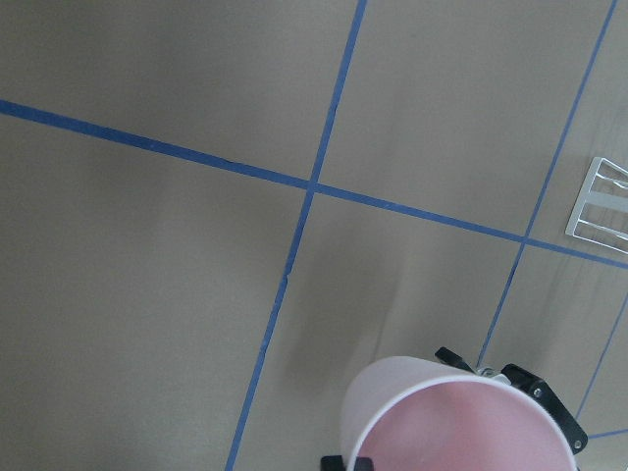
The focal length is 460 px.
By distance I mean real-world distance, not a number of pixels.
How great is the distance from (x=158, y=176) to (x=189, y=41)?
0.388 feet

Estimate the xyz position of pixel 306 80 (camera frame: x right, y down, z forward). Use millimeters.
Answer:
(-8, -155, 450)

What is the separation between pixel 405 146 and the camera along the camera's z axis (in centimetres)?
53.4

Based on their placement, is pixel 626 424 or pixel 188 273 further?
pixel 626 424

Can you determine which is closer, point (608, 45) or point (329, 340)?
point (329, 340)

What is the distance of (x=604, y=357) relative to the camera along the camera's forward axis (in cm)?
94.9

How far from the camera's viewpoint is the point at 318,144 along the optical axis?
0.48m

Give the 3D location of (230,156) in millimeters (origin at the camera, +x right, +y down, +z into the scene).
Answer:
(-80, -78, 434)

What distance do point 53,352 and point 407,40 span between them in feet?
1.53

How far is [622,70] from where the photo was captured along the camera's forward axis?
2.293ft

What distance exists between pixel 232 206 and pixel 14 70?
20.4cm

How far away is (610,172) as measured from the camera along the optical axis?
760 millimetres

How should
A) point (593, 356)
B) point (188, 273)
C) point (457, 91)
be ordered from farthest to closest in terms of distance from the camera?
point (593, 356) > point (457, 91) > point (188, 273)

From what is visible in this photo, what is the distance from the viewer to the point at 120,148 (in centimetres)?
38.6

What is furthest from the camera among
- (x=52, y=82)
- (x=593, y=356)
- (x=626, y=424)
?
(x=626, y=424)

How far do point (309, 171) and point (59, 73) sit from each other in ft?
0.78

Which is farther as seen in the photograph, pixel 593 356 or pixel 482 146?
pixel 593 356

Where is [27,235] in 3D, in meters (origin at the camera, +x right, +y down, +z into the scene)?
(-0.233, -0.003, 0.370)

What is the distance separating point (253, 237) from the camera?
47.1 centimetres

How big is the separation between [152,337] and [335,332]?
0.22m

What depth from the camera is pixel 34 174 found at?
1.182 feet

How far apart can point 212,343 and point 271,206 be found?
158 millimetres

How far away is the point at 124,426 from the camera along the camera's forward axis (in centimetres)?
45.9
